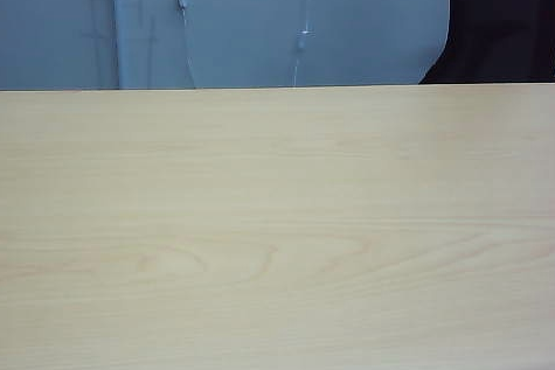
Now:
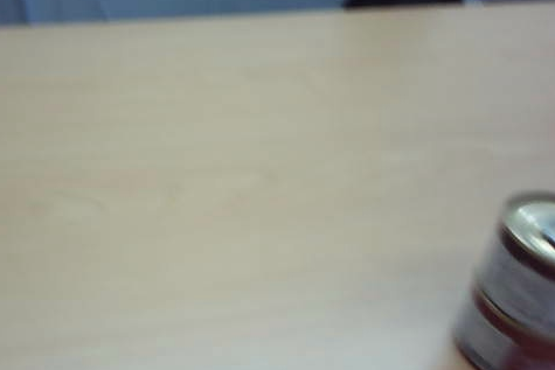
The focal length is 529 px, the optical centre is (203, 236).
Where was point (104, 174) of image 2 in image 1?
[203, 233]
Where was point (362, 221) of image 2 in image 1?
[459, 296]
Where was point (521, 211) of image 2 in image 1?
out of view
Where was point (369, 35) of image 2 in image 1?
[461, 110]
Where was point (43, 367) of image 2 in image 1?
out of view
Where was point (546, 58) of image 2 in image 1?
out of view
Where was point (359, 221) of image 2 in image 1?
[455, 296]
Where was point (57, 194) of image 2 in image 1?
[161, 248]
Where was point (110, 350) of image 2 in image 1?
out of view
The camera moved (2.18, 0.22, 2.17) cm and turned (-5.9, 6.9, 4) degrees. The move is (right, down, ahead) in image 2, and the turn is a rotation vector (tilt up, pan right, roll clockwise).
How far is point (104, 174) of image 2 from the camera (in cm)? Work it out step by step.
In image 1: (203, 233)
Lens distortion: small
Corrected for the turn = (203, 233) rotated by (5.9, -6.9, -4) degrees = (137, 180)
Disparity in x = 137 - 104 = 33 px
Pixels from centre = 137 - 203 = -66 px
Depth = (focal length · move right - pixels from centre · move ahead) / disparity = (529 · 2.18 - (-66) · 2.17) / 33 = (1153.22 - (-143.22)) / 33 = 1296.44 / 33 = 39.3 cm
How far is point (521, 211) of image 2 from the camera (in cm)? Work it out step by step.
In image 1: out of view, so can't triangulate
Estimated depth ≈ 23.5 cm
